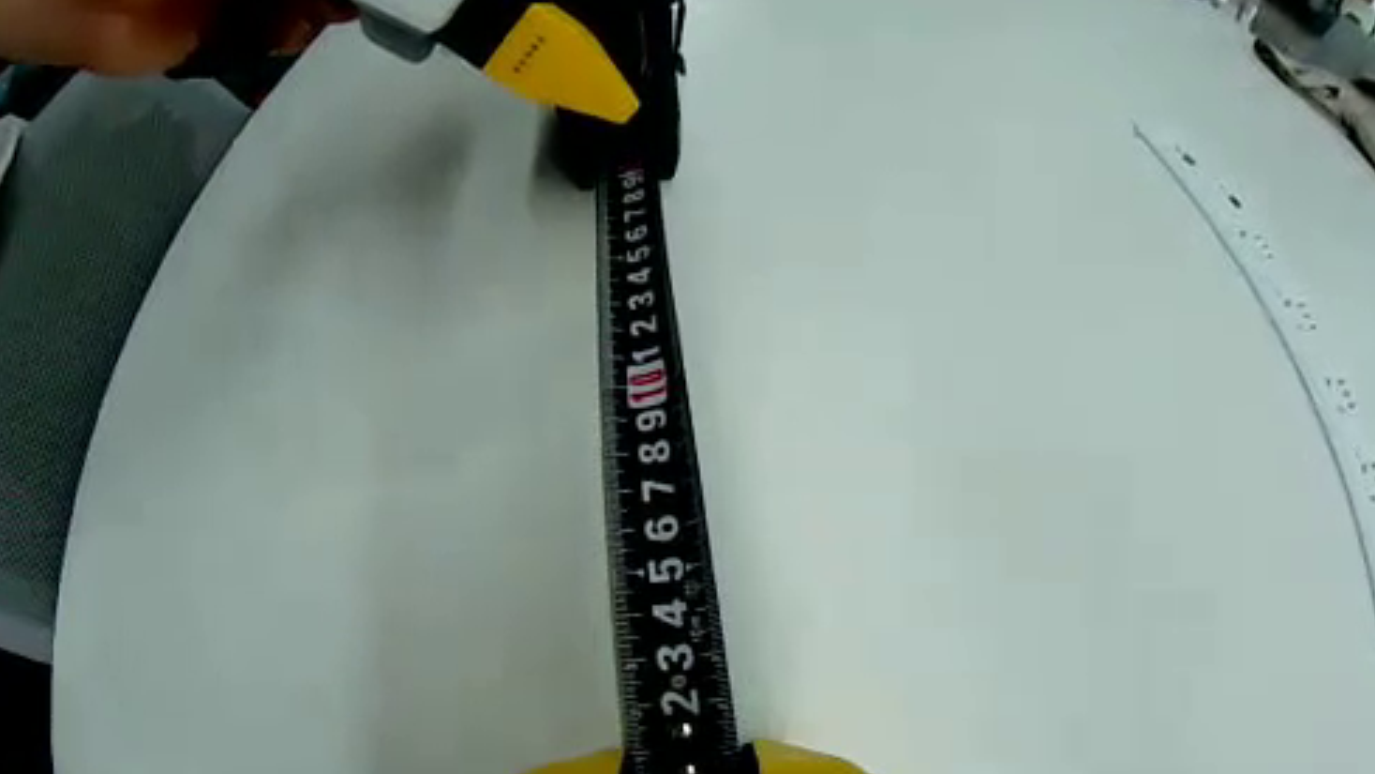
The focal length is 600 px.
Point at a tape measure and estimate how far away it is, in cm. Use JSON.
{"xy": [679, 736], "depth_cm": 11.0}
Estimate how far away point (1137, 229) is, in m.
0.19
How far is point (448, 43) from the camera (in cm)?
13.0
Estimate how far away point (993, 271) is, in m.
0.18
